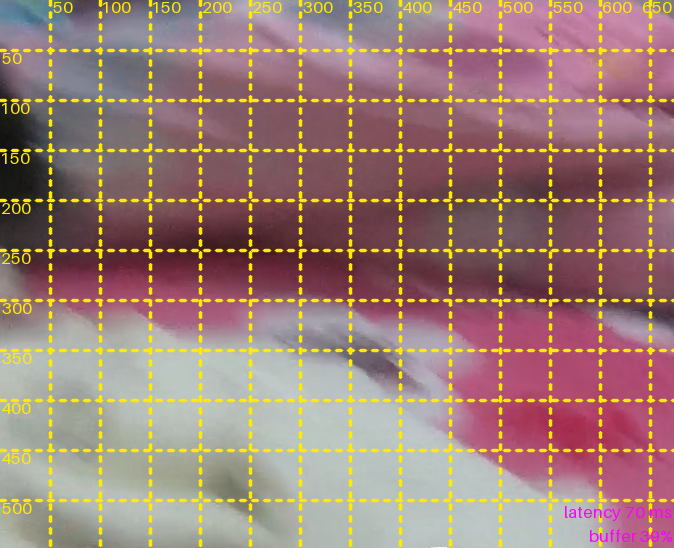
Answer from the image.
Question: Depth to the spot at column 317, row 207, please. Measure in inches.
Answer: 25.5 inches

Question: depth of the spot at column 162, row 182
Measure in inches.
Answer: 24.4 inches

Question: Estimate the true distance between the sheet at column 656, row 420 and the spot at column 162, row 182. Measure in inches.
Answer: 19.6 inches

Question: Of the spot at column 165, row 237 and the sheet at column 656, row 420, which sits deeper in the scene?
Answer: the spot at column 165, row 237

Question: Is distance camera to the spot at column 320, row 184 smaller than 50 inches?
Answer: yes

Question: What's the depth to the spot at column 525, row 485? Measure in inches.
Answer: 14.3 inches

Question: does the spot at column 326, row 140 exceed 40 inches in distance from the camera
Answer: no

